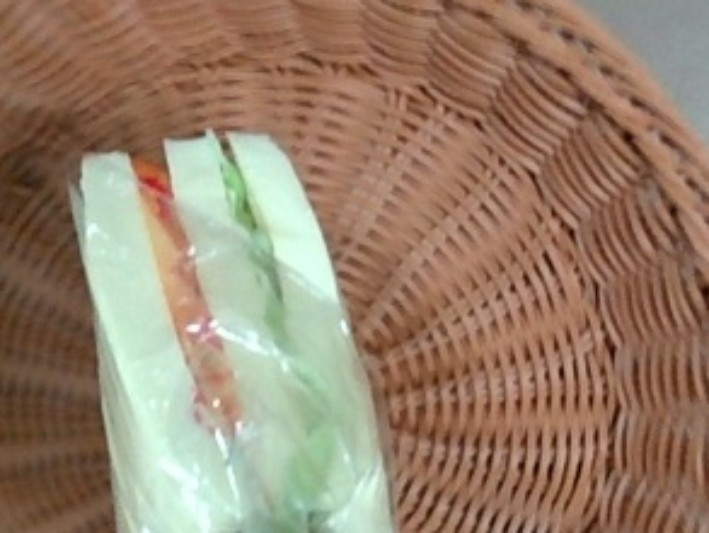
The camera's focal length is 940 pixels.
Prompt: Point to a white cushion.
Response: Not in the image.

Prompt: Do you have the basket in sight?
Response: Yes.

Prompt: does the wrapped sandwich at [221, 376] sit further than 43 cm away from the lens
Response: No.

